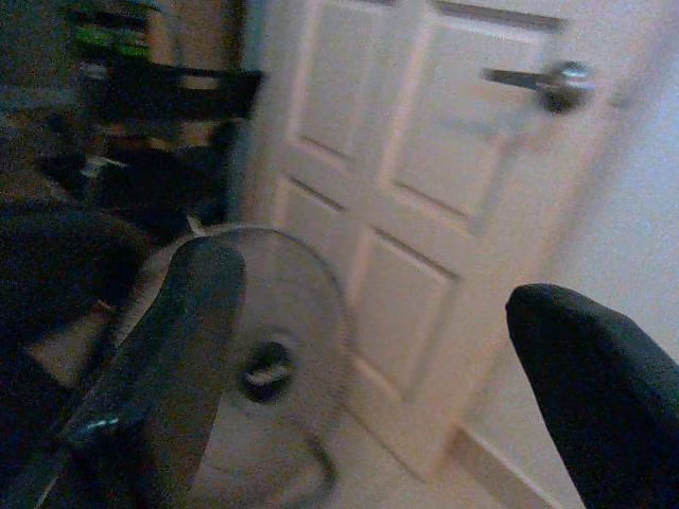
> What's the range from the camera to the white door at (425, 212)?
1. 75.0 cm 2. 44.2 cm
1. 75.0 cm
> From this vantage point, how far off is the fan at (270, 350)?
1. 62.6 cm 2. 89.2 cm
1. 62.6 cm
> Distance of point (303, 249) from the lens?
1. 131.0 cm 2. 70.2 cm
2. 70.2 cm
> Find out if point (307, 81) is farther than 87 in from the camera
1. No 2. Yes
1. No
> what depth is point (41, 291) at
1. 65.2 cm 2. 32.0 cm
2. 32.0 cm
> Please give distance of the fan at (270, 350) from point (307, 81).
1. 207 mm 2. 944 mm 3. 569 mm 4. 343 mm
3. 569 mm
